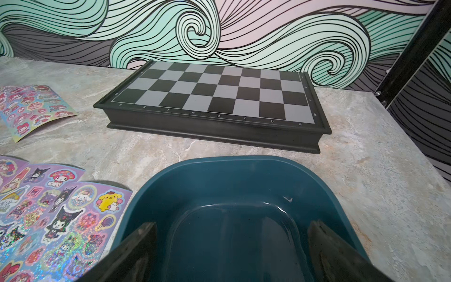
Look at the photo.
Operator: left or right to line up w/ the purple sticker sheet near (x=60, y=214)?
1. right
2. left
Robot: 2
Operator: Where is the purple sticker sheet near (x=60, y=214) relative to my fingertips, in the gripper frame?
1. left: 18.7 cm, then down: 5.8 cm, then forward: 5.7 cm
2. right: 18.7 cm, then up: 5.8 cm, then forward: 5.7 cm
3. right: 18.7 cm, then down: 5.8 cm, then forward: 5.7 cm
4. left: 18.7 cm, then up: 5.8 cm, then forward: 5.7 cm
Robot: 1
